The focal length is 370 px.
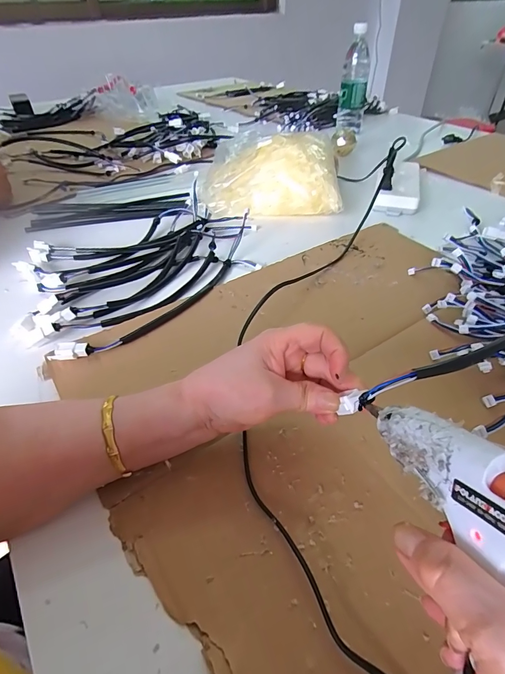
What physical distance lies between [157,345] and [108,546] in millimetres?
203

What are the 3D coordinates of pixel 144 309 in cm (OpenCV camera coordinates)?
(-13.0, -3.3, 44.4)

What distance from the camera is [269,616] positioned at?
219 mm

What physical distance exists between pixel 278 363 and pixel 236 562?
133 mm

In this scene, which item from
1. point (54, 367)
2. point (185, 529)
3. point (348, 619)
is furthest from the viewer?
point (54, 367)

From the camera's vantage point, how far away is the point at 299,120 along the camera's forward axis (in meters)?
1.05

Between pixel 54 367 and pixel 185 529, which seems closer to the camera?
pixel 185 529

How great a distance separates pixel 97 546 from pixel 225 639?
10.5 centimetres

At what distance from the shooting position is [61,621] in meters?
0.23

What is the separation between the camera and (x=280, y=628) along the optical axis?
0.21 meters

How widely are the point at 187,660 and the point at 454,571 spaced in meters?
0.16

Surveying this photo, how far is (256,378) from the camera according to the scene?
0.806ft

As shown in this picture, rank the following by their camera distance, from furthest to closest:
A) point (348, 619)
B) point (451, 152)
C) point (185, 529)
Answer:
point (451, 152) → point (185, 529) → point (348, 619)

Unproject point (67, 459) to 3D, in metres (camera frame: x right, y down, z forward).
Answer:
(-0.121, 0.080, 0.242)

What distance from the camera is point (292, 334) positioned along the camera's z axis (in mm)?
259

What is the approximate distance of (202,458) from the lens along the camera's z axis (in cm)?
29.5

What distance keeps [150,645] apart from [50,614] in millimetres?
67

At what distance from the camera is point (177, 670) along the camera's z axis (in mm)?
207

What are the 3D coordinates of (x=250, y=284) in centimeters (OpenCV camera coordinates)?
(-0.2, -6.8, 47.8)

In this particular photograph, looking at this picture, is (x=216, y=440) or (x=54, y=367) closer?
(x=216, y=440)

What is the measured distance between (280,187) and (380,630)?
57.7 centimetres

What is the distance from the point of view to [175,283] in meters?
0.48

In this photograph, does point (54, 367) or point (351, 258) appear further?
point (351, 258)
